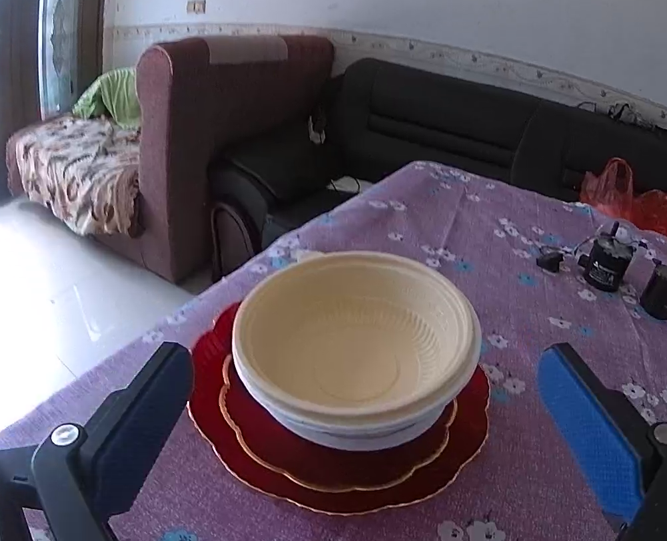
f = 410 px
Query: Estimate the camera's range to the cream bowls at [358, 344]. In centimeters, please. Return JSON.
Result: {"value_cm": 28.4}
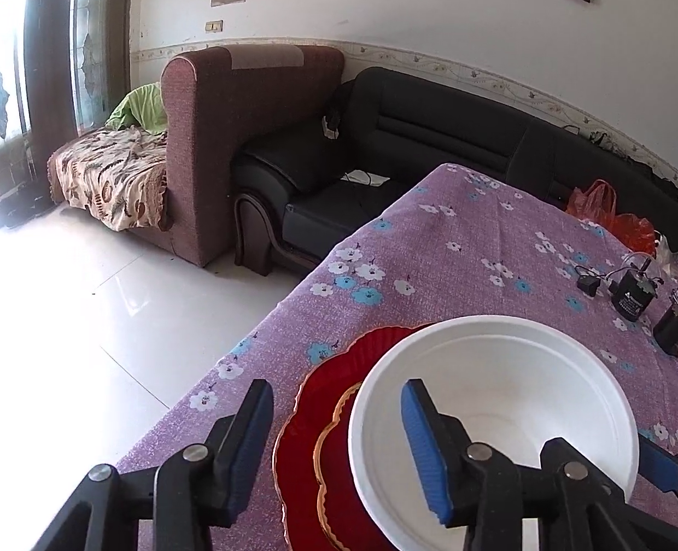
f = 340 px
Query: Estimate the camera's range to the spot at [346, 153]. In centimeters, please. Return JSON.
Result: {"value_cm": 142.8}
